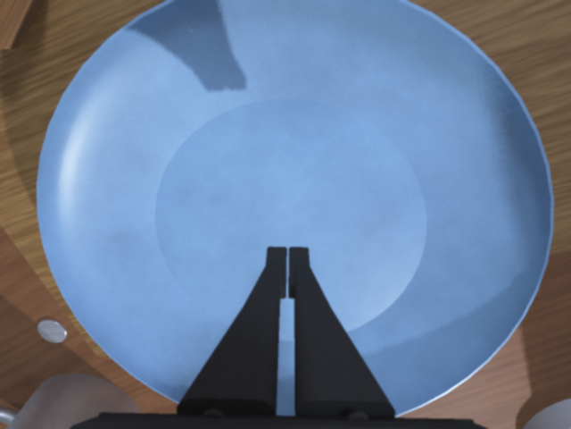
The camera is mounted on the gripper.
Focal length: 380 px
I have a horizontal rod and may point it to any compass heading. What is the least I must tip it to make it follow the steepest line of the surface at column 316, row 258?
0°
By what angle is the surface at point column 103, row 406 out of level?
90°
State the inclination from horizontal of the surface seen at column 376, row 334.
21°
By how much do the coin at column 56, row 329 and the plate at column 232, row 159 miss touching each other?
0.061 meters
